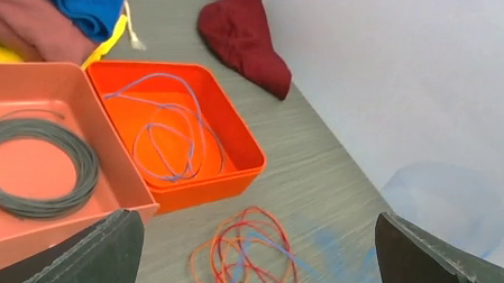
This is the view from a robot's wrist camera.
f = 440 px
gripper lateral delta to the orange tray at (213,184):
5.7 cm left
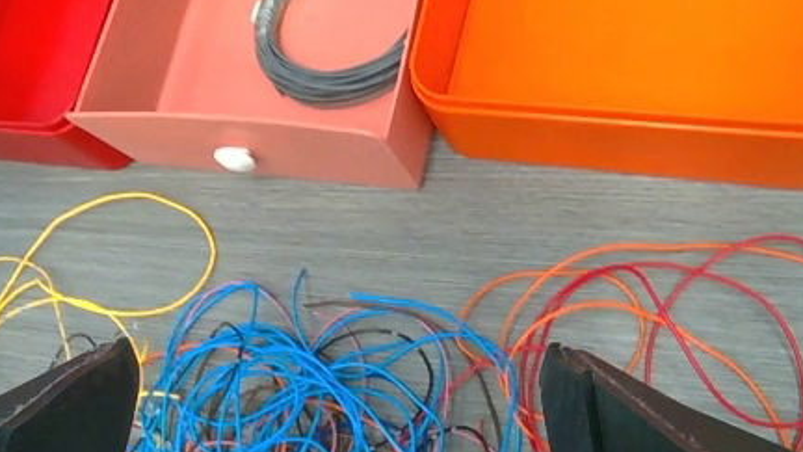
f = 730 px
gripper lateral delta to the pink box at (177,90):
10.6 cm left
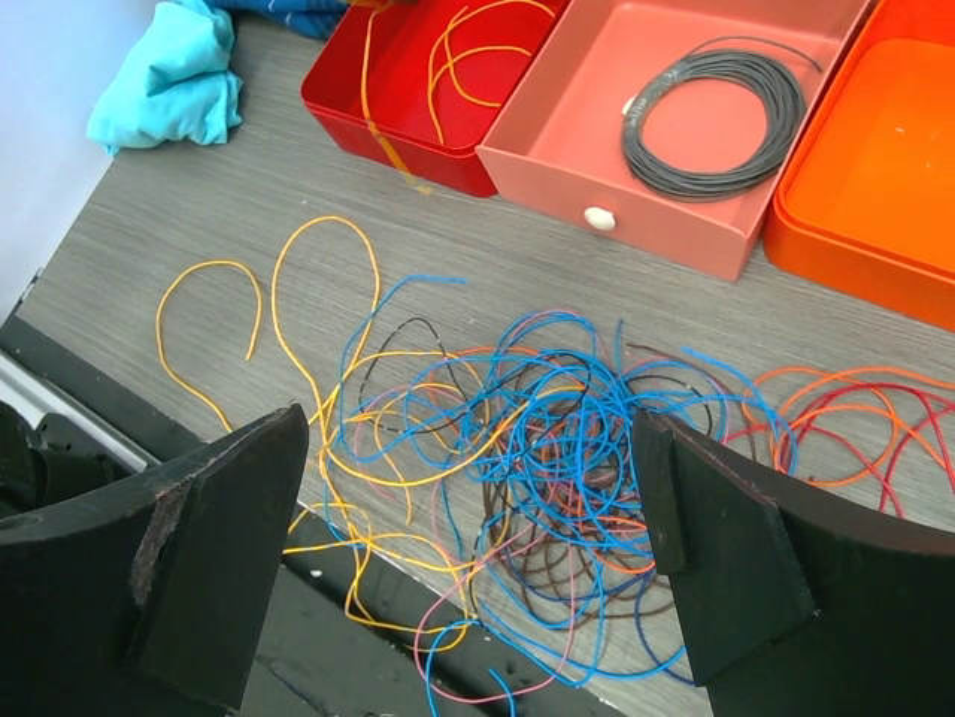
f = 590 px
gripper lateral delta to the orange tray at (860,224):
23.7 cm right
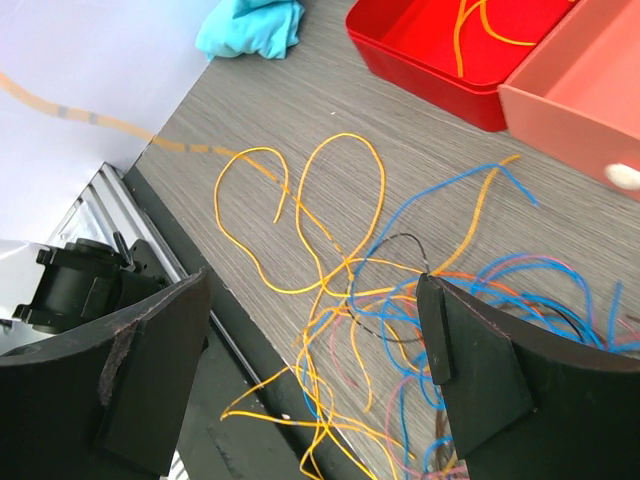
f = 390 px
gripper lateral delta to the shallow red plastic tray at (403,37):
8.6 cm right
